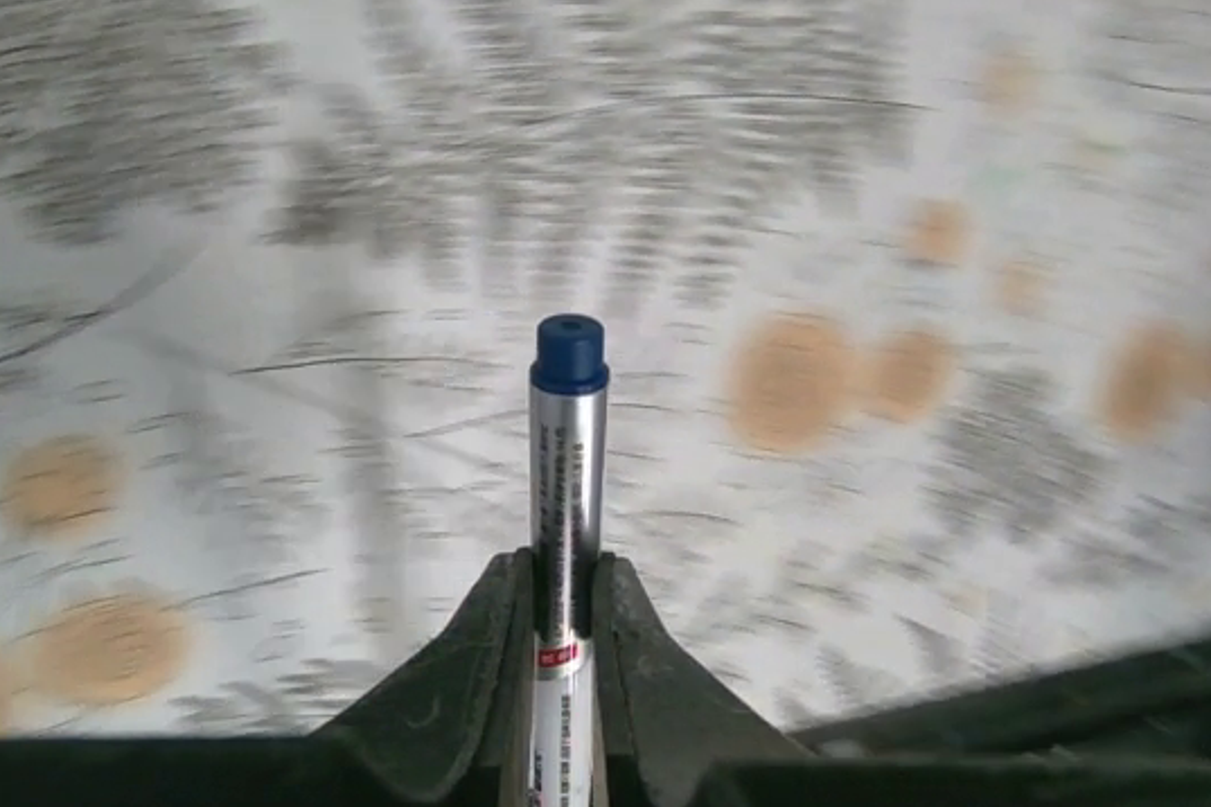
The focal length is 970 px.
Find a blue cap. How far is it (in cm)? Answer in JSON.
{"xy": [567, 373], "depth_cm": 11.9}
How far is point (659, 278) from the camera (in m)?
0.23
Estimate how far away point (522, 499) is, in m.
0.23
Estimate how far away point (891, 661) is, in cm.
31.7
